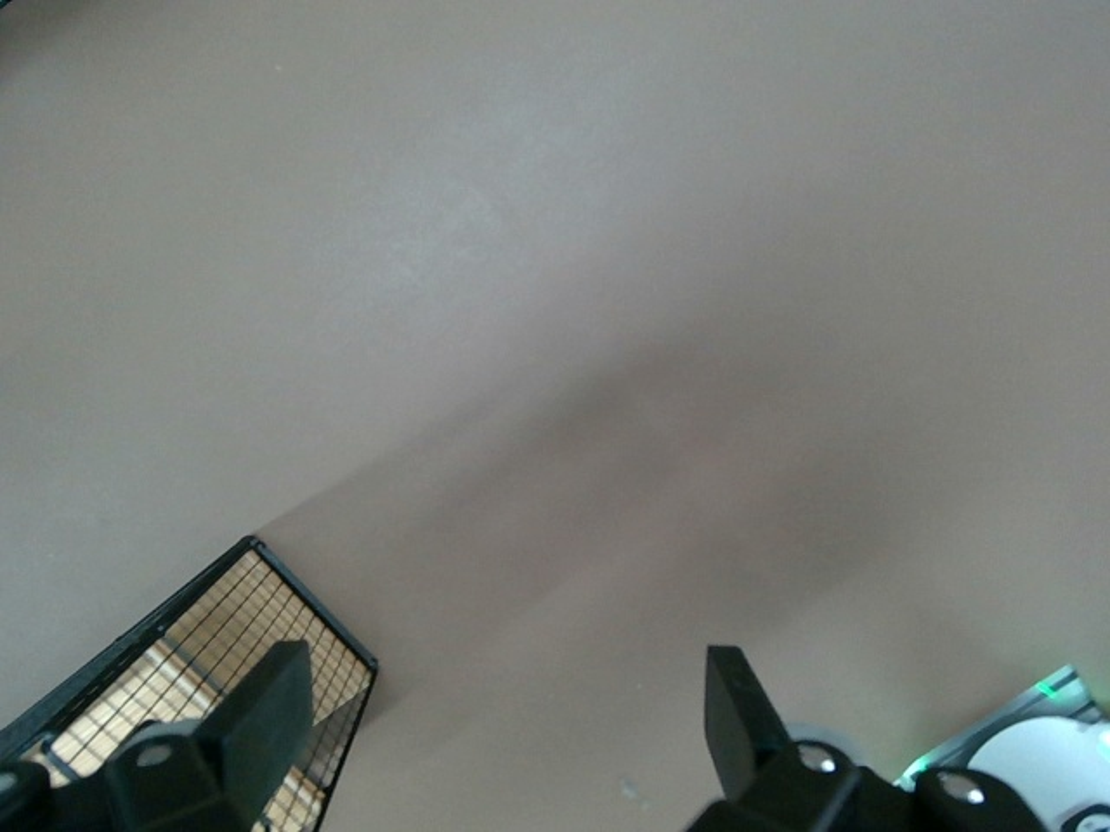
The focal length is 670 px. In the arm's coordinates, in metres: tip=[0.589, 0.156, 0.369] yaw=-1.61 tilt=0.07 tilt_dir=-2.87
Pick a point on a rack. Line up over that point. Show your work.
Rack: at (176, 676)
Going straight down, the gripper lands at: (529, 407)
Offset right in the image ≈ -0.212 m
Offset up in the image ≈ -0.133 m
Image right, in the arm's axes = (cos(yaw), sin(yaw)) = (cos(-1.61), sin(-1.61)) = (-0.039, -0.999)
Image up, in the arm's axes = (-sin(yaw), cos(yaw)) = (0.999, -0.039)
Move = offset right · image right + offset up · image up = -0.212 · (-0.039, -0.999) + (-0.133) · (0.999, -0.039) = (-0.125, 0.217) m
New position = tip + move = (0.589, 0.156) + (-0.125, 0.217) = (0.464, 0.373) m
Length of the move = √((-0.125)² + 0.217²) = 0.250 m
Already lined up (within 0.02 m)? 0.250 ≥ 0.02, so no
